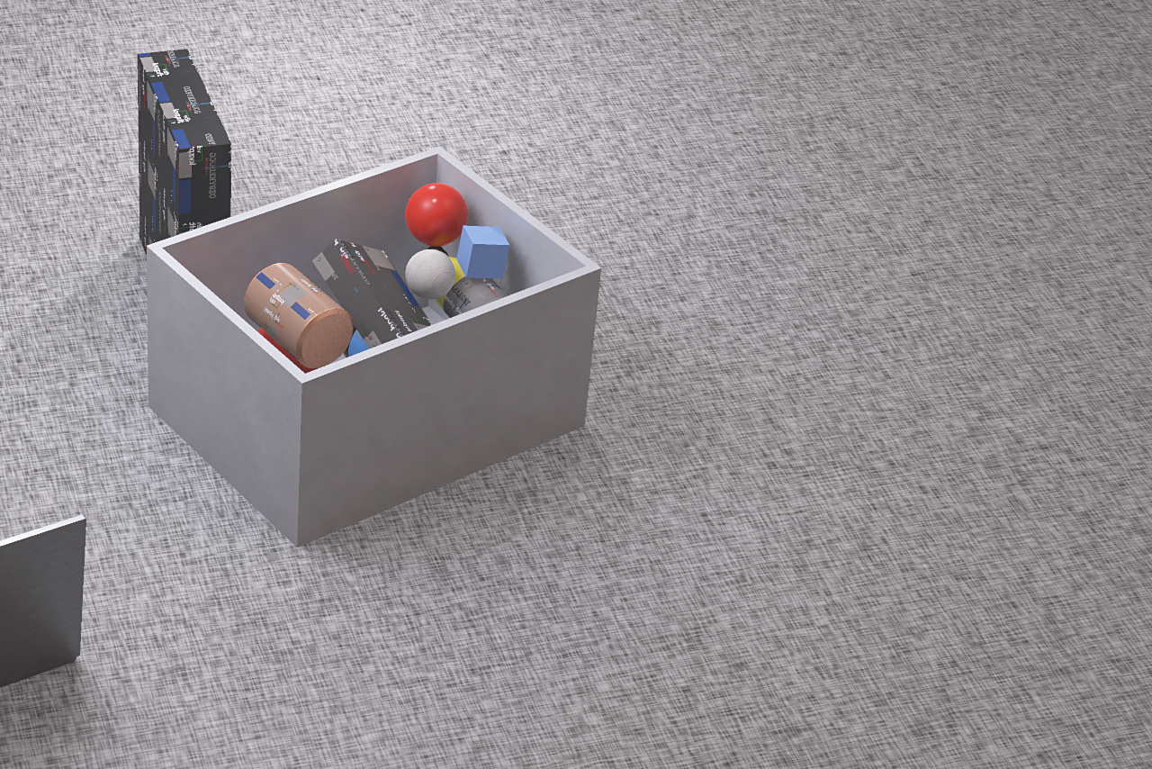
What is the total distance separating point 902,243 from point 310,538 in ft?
3.219

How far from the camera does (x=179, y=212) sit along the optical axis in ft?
10.280

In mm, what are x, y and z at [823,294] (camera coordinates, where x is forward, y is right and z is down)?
(3428, 310, -112)

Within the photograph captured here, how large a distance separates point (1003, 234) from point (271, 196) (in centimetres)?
95.0

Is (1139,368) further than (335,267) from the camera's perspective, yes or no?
Yes

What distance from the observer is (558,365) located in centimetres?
307.8

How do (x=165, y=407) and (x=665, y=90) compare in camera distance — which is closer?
(x=165, y=407)

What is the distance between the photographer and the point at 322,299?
2.938 metres

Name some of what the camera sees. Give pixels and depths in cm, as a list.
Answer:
- box (179, 149): 308.4 cm
- block (482, 252): 309.5 cm

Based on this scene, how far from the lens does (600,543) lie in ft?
9.837

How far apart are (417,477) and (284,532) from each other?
0.162 meters

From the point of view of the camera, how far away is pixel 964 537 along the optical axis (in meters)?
3.060

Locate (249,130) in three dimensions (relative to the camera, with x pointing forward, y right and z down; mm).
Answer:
(3631, -432, -337)

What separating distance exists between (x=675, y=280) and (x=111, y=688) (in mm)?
998

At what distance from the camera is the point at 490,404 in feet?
9.961

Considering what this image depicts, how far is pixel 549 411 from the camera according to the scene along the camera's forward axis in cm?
311.2

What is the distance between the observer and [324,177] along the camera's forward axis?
11.651ft

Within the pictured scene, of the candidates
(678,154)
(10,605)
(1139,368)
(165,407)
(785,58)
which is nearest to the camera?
(10,605)
